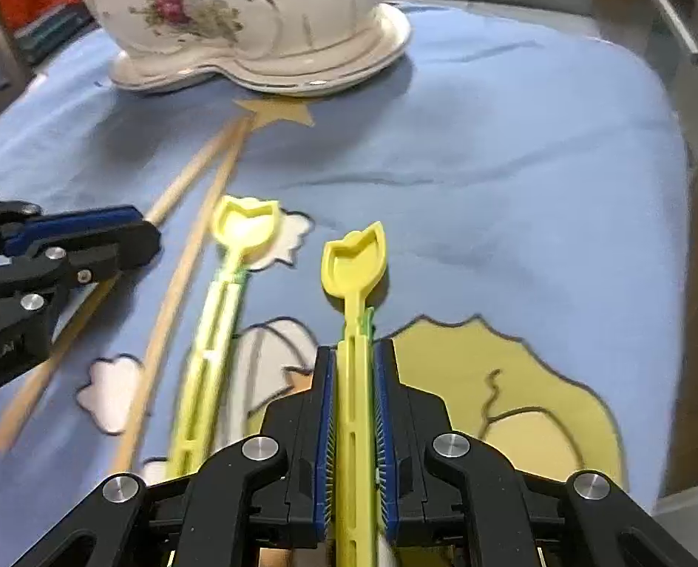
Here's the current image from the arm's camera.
(1) how much farther is the spot at pixel column 413, row 80 compared to the spot at pixel column 348, row 566
Solution: about 0.125 m
(2) Could you check if the spot at pixel column 506, row 184 is closer to the camera than 0.2 m?
Solution: yes
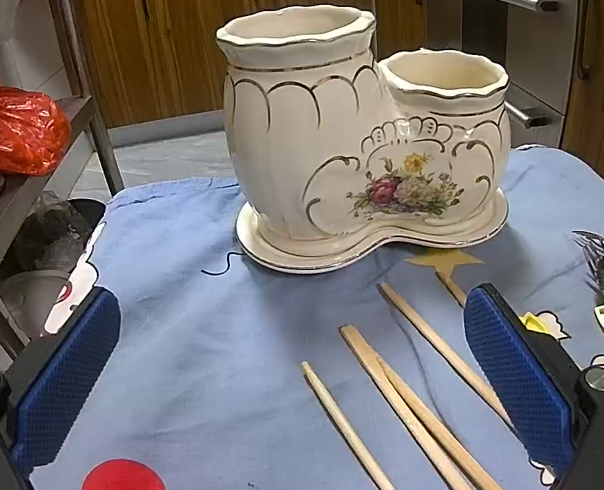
(3) Could you check if the spot at pixel column 557, row 217 is closer to the camera than 0.36 m?
Solution: yes
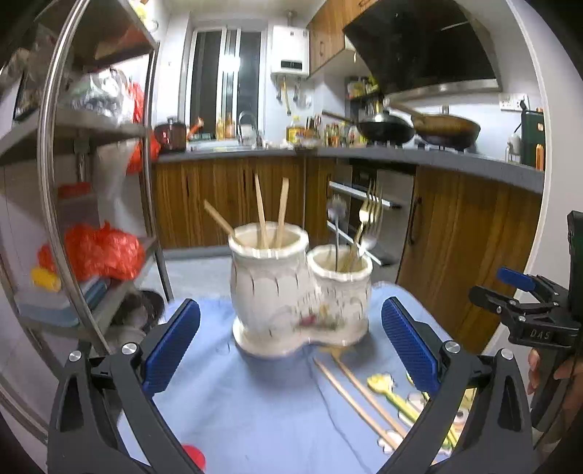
(4) Could you check if the spot at pixel column 132, row 204 is closer to the camera than 0.6 m?
Solution: no
